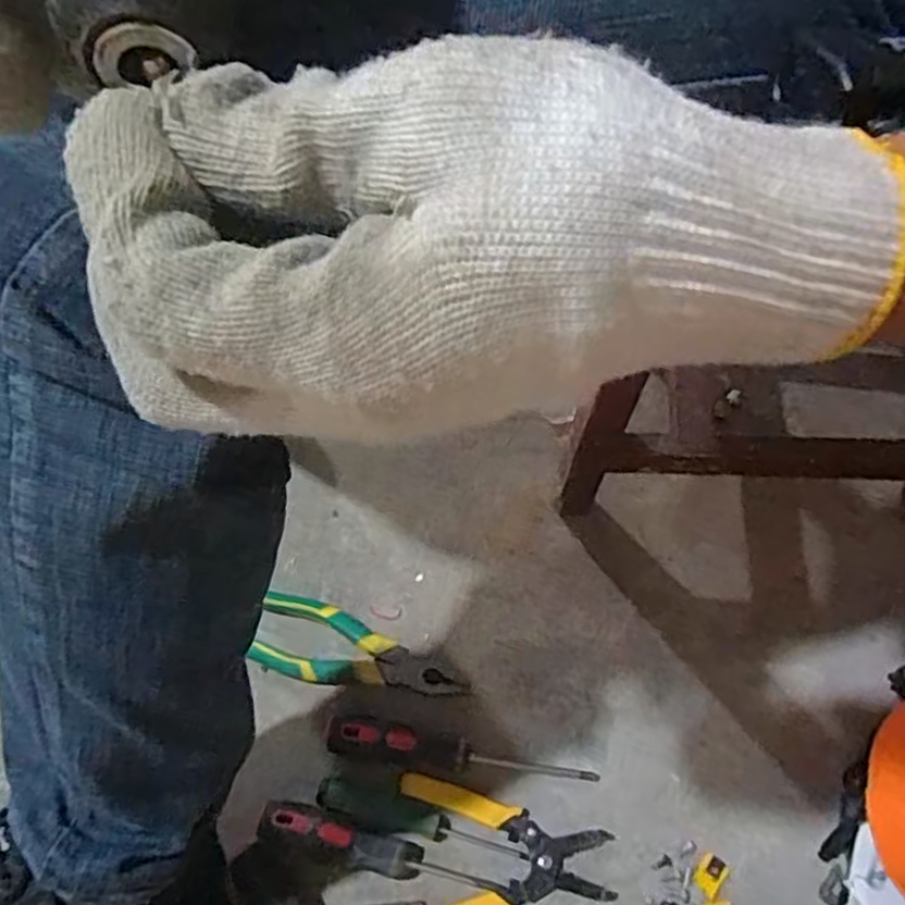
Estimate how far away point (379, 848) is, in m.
0.533
